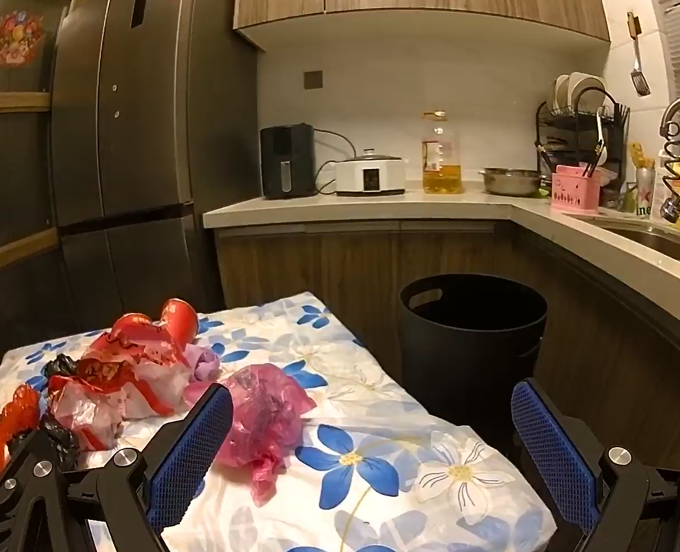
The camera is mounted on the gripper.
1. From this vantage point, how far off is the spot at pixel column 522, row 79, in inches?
49
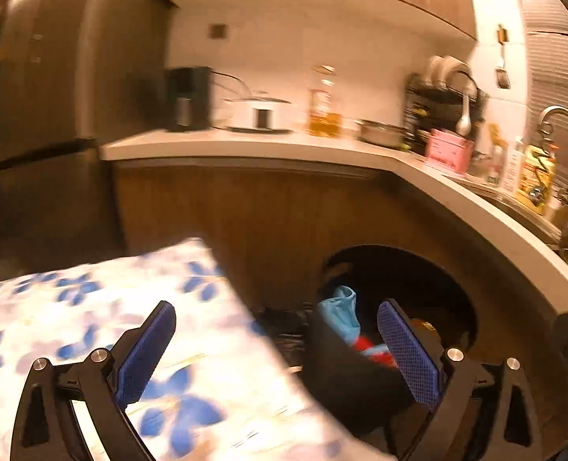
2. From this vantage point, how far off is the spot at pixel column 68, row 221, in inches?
24
